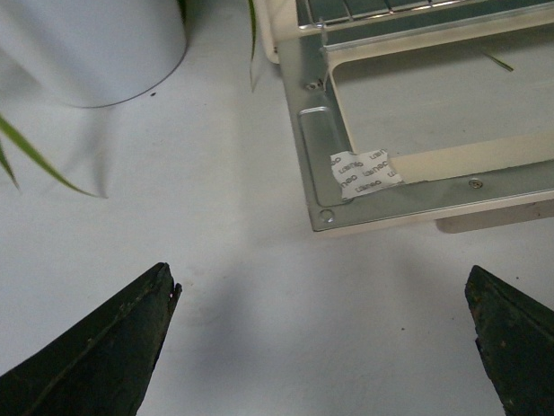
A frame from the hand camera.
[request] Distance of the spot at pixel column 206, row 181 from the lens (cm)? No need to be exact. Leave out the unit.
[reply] 26
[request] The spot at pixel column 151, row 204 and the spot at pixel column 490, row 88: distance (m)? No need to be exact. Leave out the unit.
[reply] 0.27
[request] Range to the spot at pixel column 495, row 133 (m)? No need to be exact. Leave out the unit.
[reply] 0.24
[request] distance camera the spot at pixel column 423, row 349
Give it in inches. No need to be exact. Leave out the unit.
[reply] 7
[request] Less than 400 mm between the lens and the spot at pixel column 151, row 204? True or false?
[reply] true
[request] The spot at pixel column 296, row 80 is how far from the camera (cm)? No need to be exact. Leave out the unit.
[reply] 24
